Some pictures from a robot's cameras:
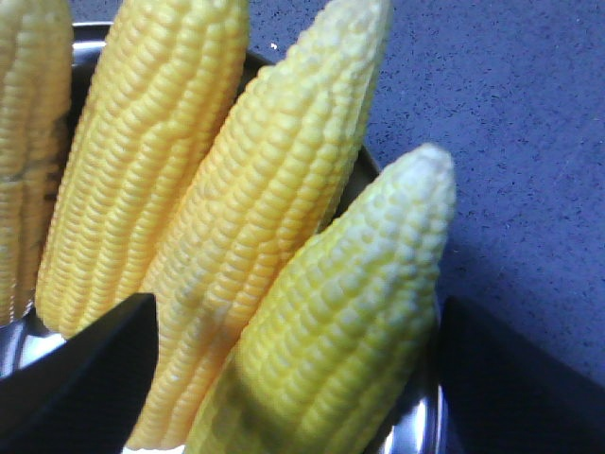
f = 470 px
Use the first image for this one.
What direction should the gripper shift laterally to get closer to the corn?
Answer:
left
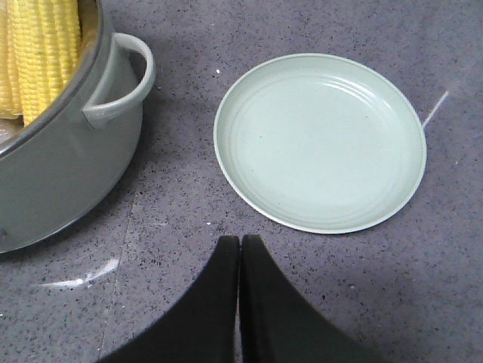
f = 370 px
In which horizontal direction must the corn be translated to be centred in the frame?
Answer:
right
